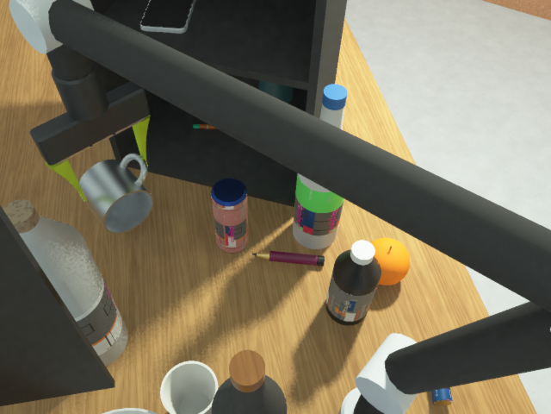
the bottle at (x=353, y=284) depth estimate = 0.682 m
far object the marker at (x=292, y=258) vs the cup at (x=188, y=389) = the marker
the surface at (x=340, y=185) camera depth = 0.363 m
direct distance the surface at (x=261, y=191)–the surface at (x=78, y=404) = 0.436 m
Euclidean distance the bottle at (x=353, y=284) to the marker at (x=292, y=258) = 0.162 m
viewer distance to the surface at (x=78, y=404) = 0.693 m
